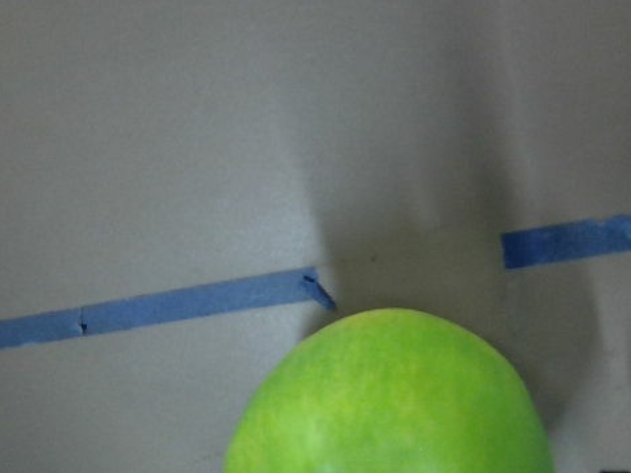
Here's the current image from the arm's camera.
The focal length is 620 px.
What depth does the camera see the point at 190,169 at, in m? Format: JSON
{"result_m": 0.173}
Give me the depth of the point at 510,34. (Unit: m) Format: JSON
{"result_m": 0.141}
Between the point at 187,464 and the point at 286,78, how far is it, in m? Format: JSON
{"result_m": 0.131}
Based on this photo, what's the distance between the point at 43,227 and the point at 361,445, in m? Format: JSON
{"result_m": 0.125}
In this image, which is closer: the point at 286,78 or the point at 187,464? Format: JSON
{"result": "point at 286,78"}
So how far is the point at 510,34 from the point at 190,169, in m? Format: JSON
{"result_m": 0.089}
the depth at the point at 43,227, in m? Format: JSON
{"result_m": 0.192}
